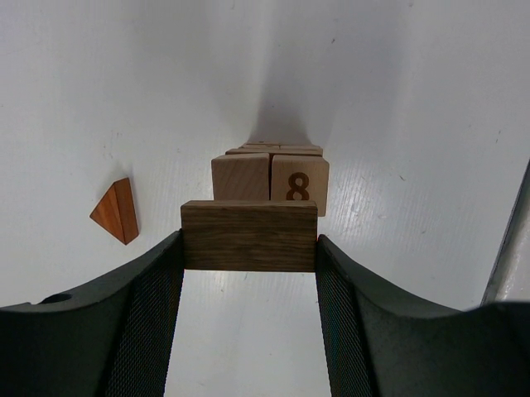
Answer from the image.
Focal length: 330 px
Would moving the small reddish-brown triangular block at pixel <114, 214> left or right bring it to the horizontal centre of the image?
right
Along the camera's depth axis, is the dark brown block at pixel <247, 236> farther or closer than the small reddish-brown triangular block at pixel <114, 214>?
closer
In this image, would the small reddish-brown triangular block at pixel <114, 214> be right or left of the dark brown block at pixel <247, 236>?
left
